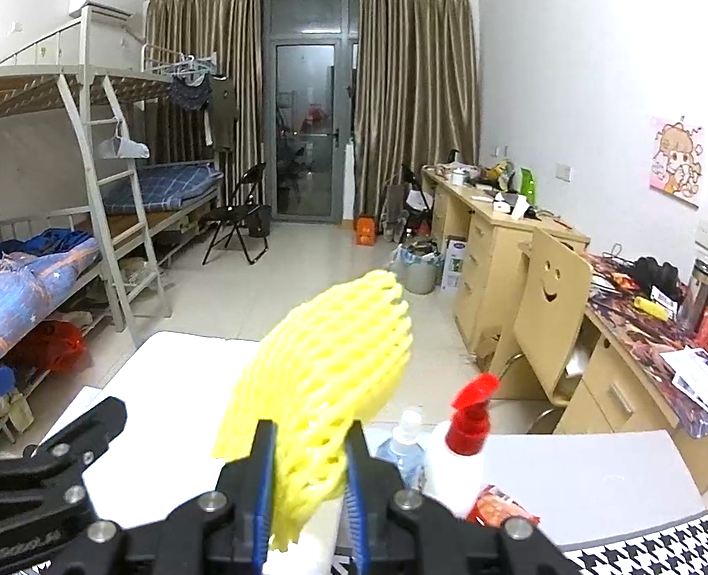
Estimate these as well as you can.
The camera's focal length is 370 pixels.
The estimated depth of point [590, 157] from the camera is 1.5 metres.
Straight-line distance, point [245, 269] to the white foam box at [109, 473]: 2.6 metres.
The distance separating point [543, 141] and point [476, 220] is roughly 0.9 metres.
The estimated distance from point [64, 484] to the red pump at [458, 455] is 0.2 metres.
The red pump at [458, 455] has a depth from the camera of 0.2 metres.
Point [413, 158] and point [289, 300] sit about 2.0 metres from each other.
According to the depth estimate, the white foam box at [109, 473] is 0.2 metres from the camera.
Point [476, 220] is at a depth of 1.9 metres.
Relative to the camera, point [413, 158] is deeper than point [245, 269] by 0.8 metres.
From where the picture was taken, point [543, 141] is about 2.1 metres away.
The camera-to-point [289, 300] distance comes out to 2.3 metres.
